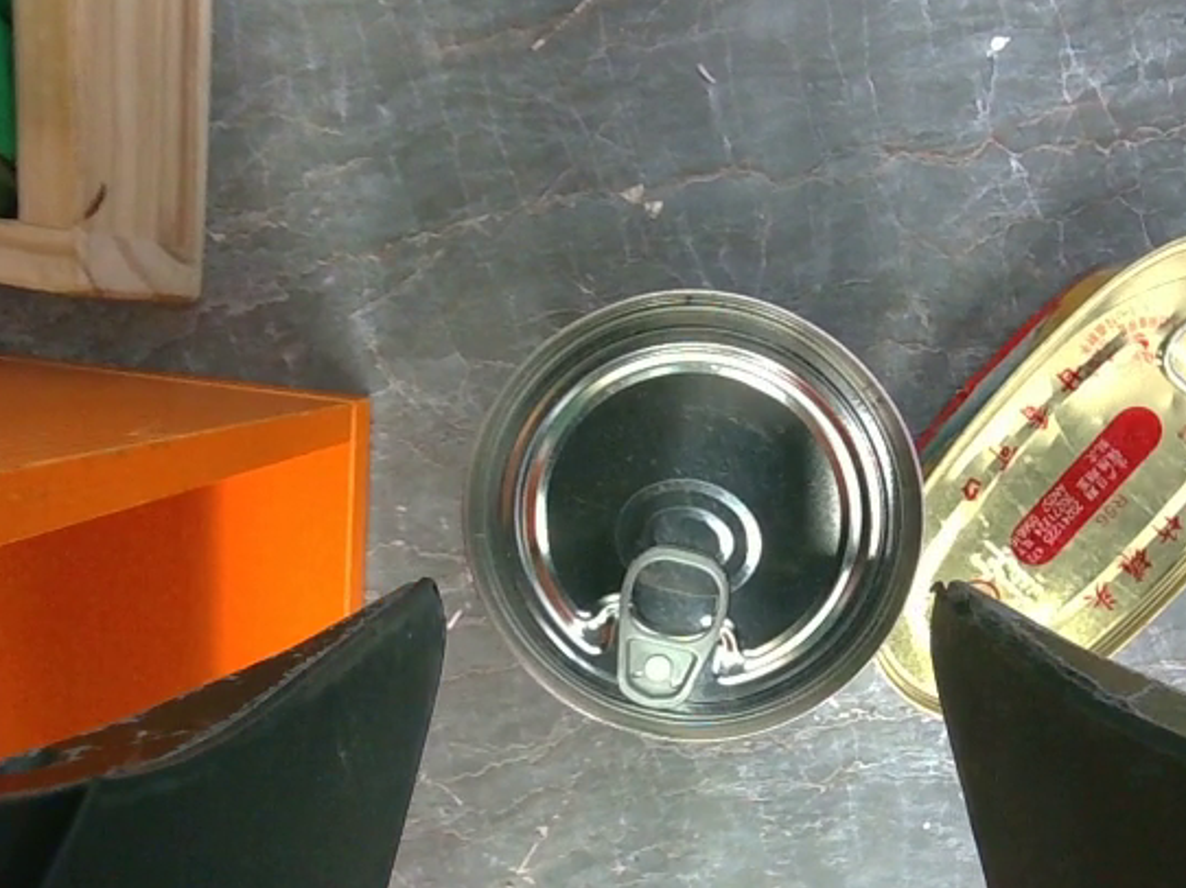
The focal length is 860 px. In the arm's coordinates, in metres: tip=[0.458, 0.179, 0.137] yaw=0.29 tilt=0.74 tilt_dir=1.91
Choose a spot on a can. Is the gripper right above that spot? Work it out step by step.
Can: pixel (696, 488)
Where the gripper would land: (687, 589)
Error right in the image ≈ 0.002 m
Error up in the image ≈ 0.019 m
Image right, in the arm's axes = (cos(yaw), sin(yaw)) = (cos(0.29), sin(0.29)) = (0.958, 0.286)
Image up, in the arm's axes = (-sin(yaw), cos(yaw)) = (-0.286, 0.958)
Move = error right × image right + error up × image up = 0.002 × (0.958, 0.286) + 0.019 × (-0.286, 0.958) = (-0.004, 0.019) m
Target = tip + move = (0.458, 0.179) + (-0.004, 0.019) = (0.454, 0.198) m
Length of the move = √((-0.004)² + 0.019²) = 0.019 m
Lined up (within 0.02 m)? 0.019 < 0.02, so yes
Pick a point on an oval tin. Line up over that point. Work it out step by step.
Oval tin: pixel (1158, 401)
Where the gripper would land: (687, 589)
Error right in the image ≈ 0.118 m
Error up in the image ≈ 0.035 m
Image right, in the arm's axes = (cos(yaw), sin(yaw)) = (cos(0.29), sin(0.29)) = (0.958, 0.286)
Image up, in the arm's axes = (-sin(yaw), cos(yaw)) = (-0.286, 0.958)
Move = error right × image right + error up × image up = 0.118 × (0.958, 0.286) + 0.035 × (-0.286, 0.958) = (0.103, 0.067) m
Target = tip + move = (0.458, 0.179) + (0.103, 0.067) = (0.561, 0.246) m
Length of the move = √(0.103² + 0.067²) = 0.123 m
Lined up before moving (within 0.02 m)? 0.123 ≥ 0.02, so no
